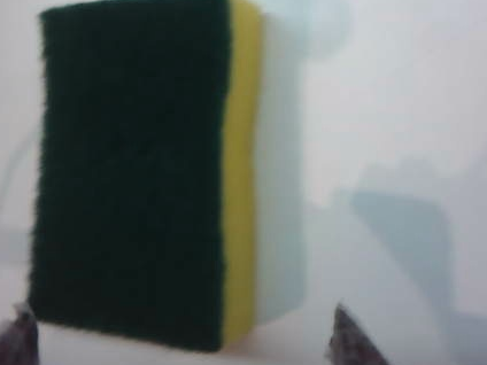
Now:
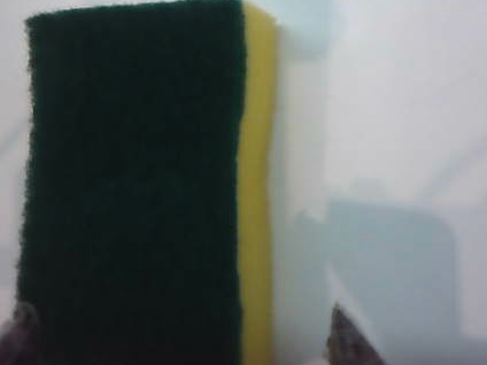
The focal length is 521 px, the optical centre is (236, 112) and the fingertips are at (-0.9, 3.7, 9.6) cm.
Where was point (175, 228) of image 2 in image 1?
[167, 197]
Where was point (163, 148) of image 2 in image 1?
[158, 125]
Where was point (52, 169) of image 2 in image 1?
[62, 148]
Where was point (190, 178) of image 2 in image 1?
[181, 151]
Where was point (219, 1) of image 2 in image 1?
out of view
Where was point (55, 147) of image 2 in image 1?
[66, 127]
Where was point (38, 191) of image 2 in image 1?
[49, 167]
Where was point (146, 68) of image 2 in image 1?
[143, 53]
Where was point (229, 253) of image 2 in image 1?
[213, 214]
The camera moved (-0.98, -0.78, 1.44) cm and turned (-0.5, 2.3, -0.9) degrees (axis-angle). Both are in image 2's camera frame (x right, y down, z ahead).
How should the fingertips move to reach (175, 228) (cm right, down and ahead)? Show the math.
Same point in image 1: (167, 197)
Lens distortion: small
With the camera's turn undone = (167, 197) rotated by (0.5, -2.3, 0.9) degrees = (144, 192)
Shift in y = 192 - 228 = -36 px
Pixels from centre = 192 - 112 = 80 px
Depth = (focal length * move down - pixels from centre * move ahead) / shift = (521 * (-0.78) - 80 * 1.44) / (-36) = (-406.38 - 115.2) / (-36) = -521.58 / (-36) = 14.5 cm
Right of the camera = (x - centre x) * depth / focal length = (175 - 236) * 14.5 / 521 = -1.7 cm
Down from the camera = (y - centre y) * depth / focal length = (228 - 112) * 14.5 / 521 = 3.2 cm
From the fingertips = (right, down, depth) - fingertips = (-1.7, 3.2, 14.5) - (-0.9, 3.7, 9.6) = (-0.8, -0.5, 4.9) cm
Between the fingers? no
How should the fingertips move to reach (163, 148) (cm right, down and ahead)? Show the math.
Same point in image 1: (158, 125)
Lens distortion: small
With the camera's turn undone = (158, 125) rotated by (0.5, -2.3, 0.9) degrees = (136, 119)
Shift in y = 119 - 148 = -29 px
Pixels from centre = 119 - 112 = 7 px
Depth = (focal length * move down - pixels from centre * move ahead) / shift = (521 * (-0.78) - 7 * 1.44) / (-29) = (-406.38 - 10.08) / (-29) = -416.46 / (-29) = 14.4 cm
Right of the camera = (x - centre x) * depth / focal length = (163 - 236) * 14.4 / 521 = -2.0 cm
Down from the camera = (y - centre y) * depth / focal length = (148 - 112) * 14.4 / 521 = 1.0 cm
From the fingertips = (right, down, depth) - fingertips = (-2.0, 1.0, 14.4) - (-0.9, 3.7, 9.6) = (-1.1, -2.7, 4.8) cm
Between the fingers? no
